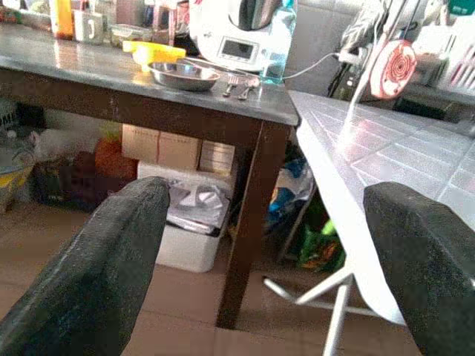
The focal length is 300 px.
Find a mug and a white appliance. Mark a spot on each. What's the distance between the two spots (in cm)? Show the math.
Mug: pixel (87, 22), depth ≈ 87.5 cm
White appliance: pixel (228, 46), depth ≈ 94.0 cm
Difference across the image ≈ 41.2 cm
Depth difference = 94.0 − 87.5 = 6.5 cm
Distance = √(difference across the image² + depth difference²) = √(41.2² + 6.5²) = 41.7 cm
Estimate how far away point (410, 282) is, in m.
0.08
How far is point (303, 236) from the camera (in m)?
1.11
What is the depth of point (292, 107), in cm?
64.8
